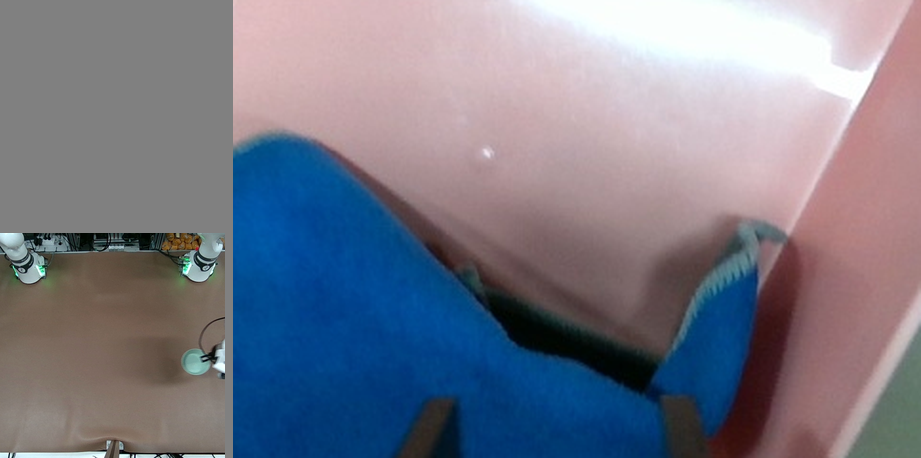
Q1. Please give the three-axis offset from the jaws to the bin at (624,6). Report lengths in millimetres. Roughly is fine.
A1. Right by 17 mm, up by 102 mm, forward by 106 mm

Q2. my fingertips and the cloth at (357,350), less than 140 mm apart? (Y/N)
A2. Y

